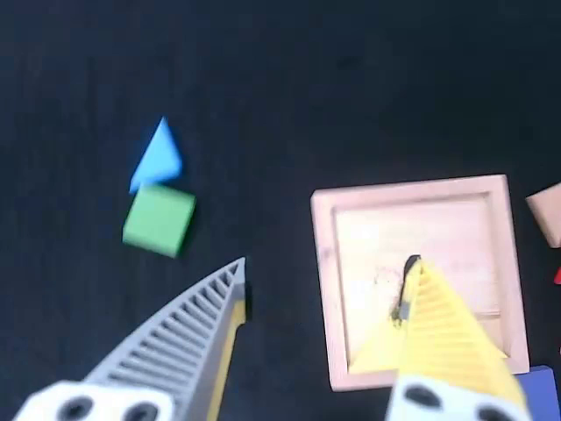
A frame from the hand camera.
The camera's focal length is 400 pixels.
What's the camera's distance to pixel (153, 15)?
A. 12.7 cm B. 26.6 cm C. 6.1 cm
B. 26.6 cm
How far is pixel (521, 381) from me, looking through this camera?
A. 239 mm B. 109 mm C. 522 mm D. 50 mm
A. 239 mm
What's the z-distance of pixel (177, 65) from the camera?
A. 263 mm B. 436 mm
A. 263 mm
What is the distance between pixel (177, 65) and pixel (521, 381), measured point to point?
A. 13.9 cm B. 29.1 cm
B. 29.1 cm
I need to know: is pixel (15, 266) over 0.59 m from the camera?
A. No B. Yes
A. No
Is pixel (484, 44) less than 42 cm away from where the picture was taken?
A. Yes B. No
A. Yes
